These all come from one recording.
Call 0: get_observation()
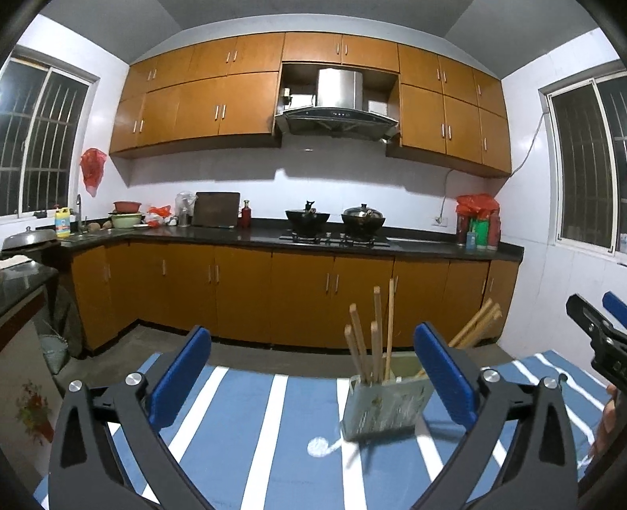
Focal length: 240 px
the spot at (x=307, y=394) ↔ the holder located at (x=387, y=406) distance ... 0.18 m
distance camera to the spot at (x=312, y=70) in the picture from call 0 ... 1.50 m
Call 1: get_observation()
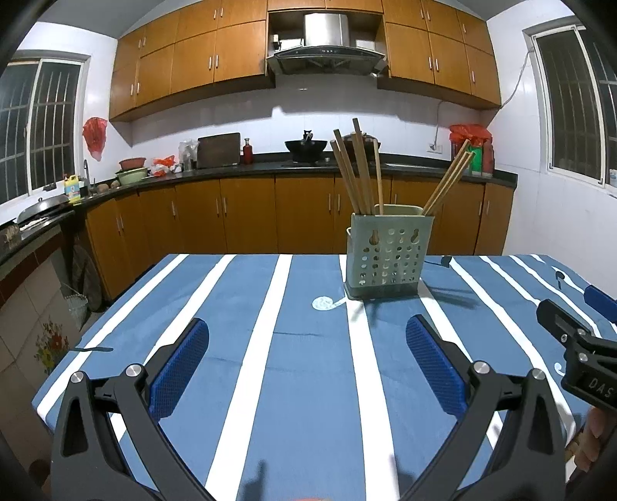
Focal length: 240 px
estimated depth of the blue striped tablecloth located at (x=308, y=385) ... 0.23 m
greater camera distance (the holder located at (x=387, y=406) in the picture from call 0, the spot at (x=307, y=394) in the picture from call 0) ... The spot at (x=307, y=394) in the picture from call 0
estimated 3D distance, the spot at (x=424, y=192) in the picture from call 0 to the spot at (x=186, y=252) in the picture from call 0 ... 1.92 m
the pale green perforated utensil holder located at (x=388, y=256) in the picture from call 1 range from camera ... 0.35 m
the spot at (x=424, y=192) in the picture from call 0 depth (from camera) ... 1.91 m
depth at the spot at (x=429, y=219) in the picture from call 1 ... 0.32 m
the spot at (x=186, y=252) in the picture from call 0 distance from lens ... 1.44 m
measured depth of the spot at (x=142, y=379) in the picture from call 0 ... 0.06 m
